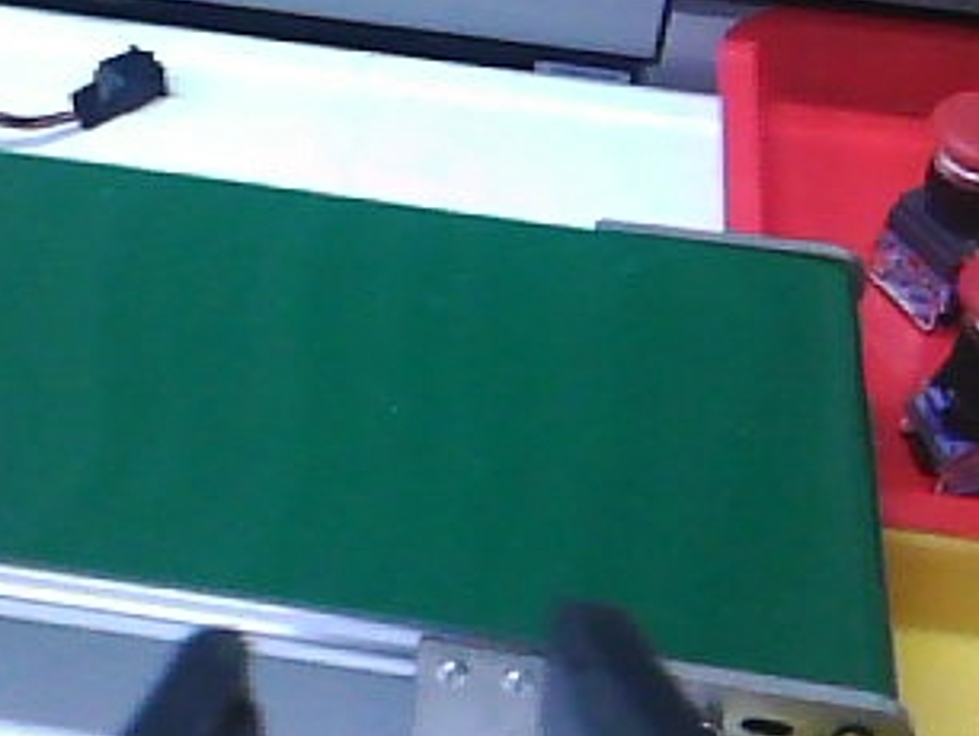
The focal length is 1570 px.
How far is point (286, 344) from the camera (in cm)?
43.0
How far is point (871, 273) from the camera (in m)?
0.557
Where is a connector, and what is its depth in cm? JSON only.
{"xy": [129, 78], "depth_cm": 61.0}
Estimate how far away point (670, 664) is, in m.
0.363
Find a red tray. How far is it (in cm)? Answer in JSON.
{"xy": [833, 94], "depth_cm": 62.3}
